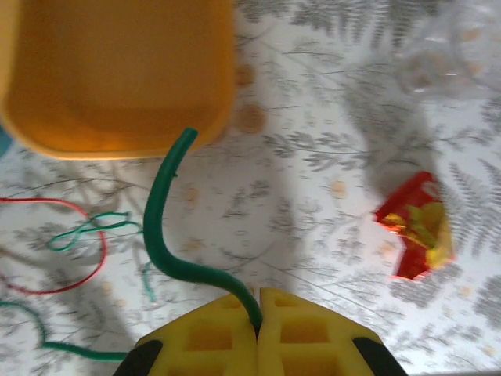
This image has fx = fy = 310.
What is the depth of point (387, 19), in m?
0.283
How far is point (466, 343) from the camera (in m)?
0.315
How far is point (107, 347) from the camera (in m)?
0.285
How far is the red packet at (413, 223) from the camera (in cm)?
26.9
